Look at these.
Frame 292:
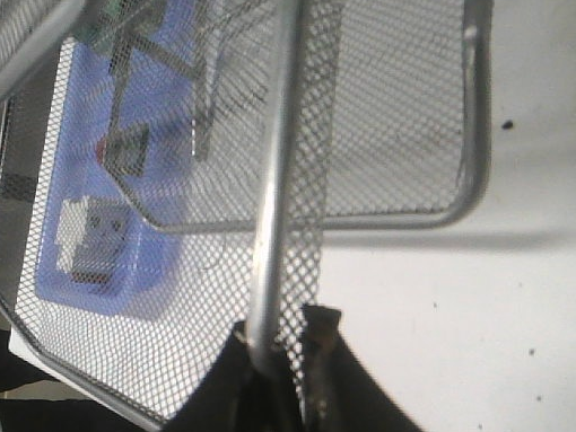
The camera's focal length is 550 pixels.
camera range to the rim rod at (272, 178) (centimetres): 9.7
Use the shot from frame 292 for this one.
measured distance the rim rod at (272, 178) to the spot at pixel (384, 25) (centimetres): 19.1
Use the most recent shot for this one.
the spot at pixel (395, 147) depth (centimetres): 24.5
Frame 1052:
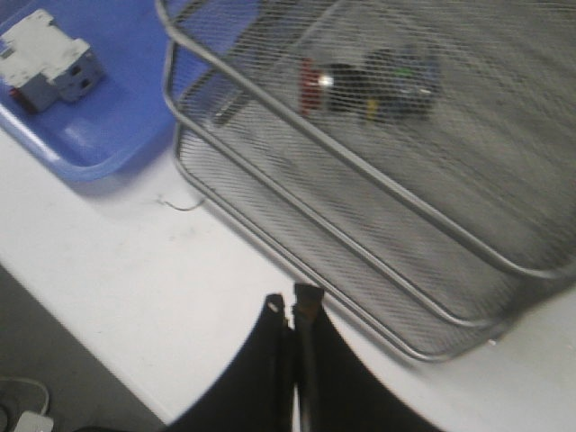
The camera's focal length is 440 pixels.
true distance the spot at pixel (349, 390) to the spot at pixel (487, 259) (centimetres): 12.5
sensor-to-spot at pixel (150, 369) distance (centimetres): 30.8
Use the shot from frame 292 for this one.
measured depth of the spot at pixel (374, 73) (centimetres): 26.1
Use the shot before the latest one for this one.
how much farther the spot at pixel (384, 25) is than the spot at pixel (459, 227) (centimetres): 4.8
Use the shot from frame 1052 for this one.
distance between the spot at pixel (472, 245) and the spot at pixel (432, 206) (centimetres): 2.1
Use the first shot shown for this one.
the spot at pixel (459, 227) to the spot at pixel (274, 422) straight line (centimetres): 14.1
